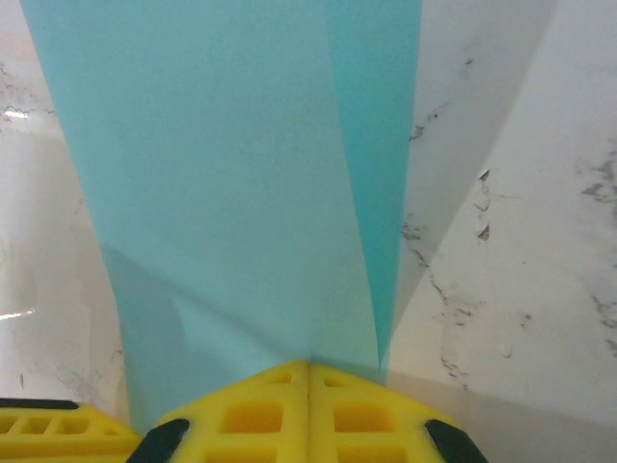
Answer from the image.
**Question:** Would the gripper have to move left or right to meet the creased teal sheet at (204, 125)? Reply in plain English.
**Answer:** Hmm, left.

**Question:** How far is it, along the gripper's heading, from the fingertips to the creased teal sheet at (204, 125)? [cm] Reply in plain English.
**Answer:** Roughly 1.8 centimeters.

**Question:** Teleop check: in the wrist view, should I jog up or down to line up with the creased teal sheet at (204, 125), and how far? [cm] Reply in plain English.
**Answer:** I'd say 5.8 centimeters up.

